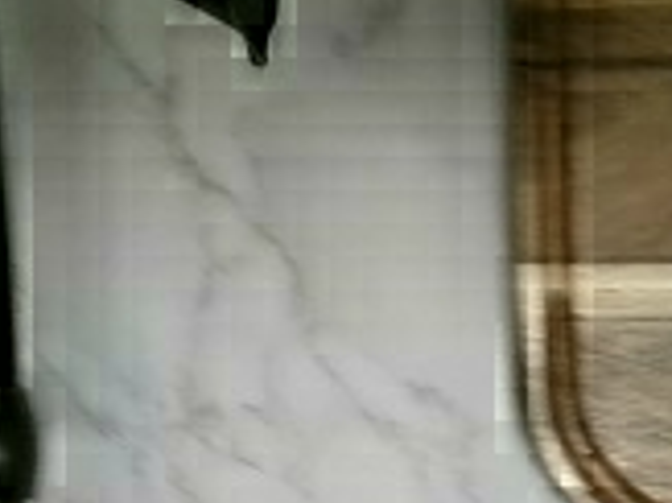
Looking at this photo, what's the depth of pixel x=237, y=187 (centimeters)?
Approx. 38.4cm
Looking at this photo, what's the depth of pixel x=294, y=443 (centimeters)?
Approx. 37.9cm
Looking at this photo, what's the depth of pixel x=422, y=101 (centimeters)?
Approx. 38.2cm
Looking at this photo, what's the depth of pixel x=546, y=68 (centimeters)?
Approx. 36.6cm
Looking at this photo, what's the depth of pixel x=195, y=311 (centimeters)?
Approx. 38.3cm
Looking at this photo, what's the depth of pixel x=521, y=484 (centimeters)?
Approx. 37.4cm
